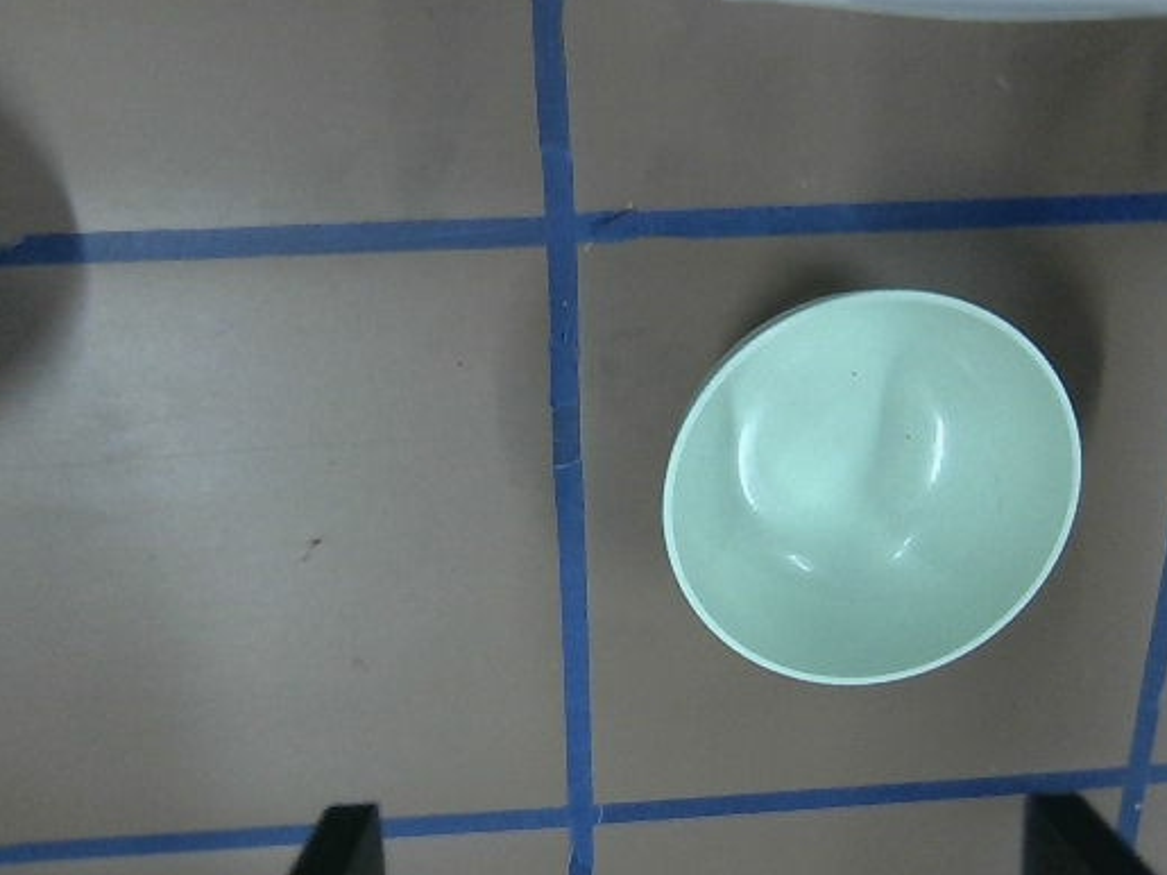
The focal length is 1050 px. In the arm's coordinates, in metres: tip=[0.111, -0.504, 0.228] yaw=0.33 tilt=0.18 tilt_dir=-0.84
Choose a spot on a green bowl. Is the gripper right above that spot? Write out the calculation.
Green bowl: pixel (873, 481)
Where the gripper would land: (607, 431)
Gap right in the image ~ 0.097 m
Gap up in the image ~ -0.022 m
Image right, in the arm's axes = (cos(yaw), sin(yaw)) = (cos(0.33), sin(0.33)) = (0.946, 0.324)
Image up, in the arm's axes = (-sin(yaw), cos(yaw)) = (-0.324, 0.946)
Move = gap right * image right + gap up * image up = 0.097 * (0.946, 0.324) + (-0.022) * (-0.324, 0.946) = (0.099, 0.011) m
New position = tip + move = (0.111, -0.504) + (0.099, 0.011) = (0.210, -0.493) m
Length of the move = sqrt(0.099**2 + 0.011**2) = 0.100 m
Lined up (within 0.02 m)? 0.100 >= 0.02, so no
